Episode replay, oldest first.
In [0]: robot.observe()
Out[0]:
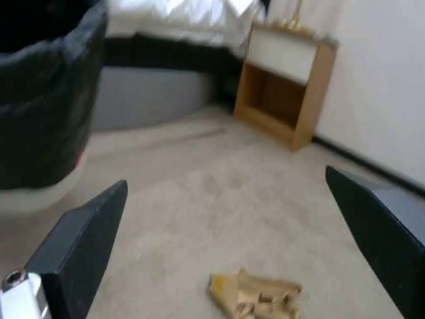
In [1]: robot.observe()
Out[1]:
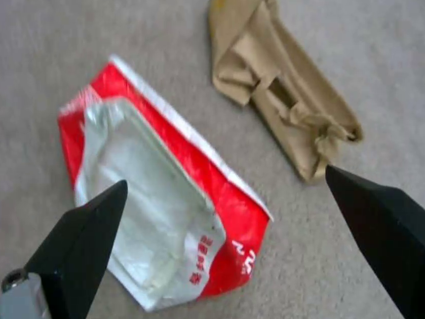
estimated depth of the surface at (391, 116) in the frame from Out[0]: 130 centimetres.
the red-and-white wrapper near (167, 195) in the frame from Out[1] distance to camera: 16 centimetres.
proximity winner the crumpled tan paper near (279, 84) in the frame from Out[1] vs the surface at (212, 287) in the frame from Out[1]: The surface at (212, 287) in the frame from Out[1].
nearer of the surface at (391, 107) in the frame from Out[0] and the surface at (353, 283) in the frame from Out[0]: The surface at (353, 283) in the frame from Out[0].
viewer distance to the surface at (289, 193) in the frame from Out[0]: 95 centimetres.
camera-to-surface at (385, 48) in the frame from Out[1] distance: 45 centimetres.
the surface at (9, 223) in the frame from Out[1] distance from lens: 15 centimetres.
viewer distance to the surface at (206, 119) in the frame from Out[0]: 137 centimetres.
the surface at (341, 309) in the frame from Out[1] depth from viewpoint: 23 centimetres.
